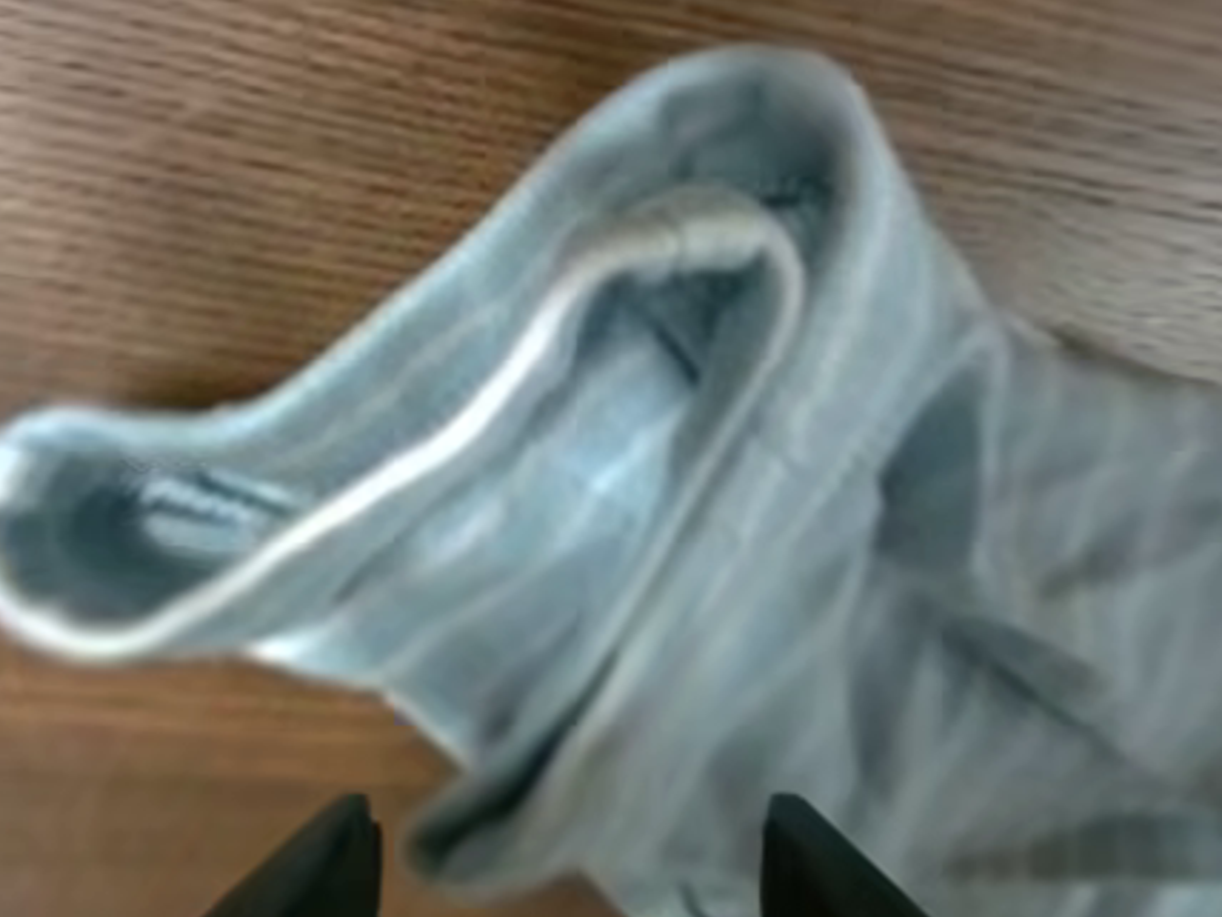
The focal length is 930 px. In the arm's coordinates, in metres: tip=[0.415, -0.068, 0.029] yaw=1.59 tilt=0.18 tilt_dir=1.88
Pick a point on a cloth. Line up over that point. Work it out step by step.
Cloth: at (598, 555)
Spot straight below the gripper: (529, 659)
Gap right in the picture ≈ 0.009 m
Gap up in the picture ≈ 0.015 m
Picture right, in the arm's axes = (cos(yaw), sin(yaw)) = (cos(1.59), sin(1.59)) = (-0.019, 1.000)
Picture up, in the arm's axes = (-sin(yaw), cos(yaw)) = (-1.000, -0.019)
Move = gap right · picture right + gap up · picture up = 0.009 · (-0.019, 1.000) + 0.015 · (-1.000, -0.019) = (-0.015, 0.009) m
Goal = tip + move = (0.415, -0.068) + (-0.015, 0.009) = (0.400, -0.059) m
Distance to move = √((-0.015)² + 0.009²) = 0.017 m
Lined up before moving (within 0.02 m)? 0.017 < 0.02, so yes
